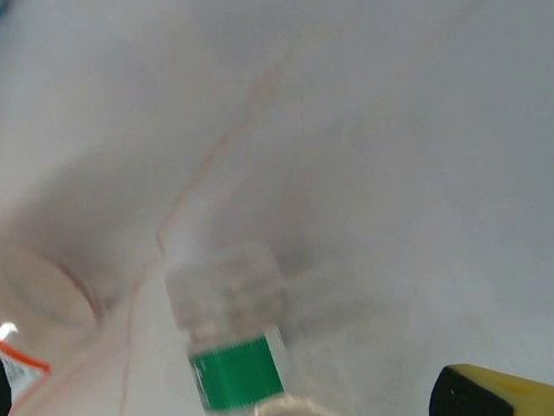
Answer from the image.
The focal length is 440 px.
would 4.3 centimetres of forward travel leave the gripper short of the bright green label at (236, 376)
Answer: No.
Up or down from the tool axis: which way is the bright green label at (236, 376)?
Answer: Down.
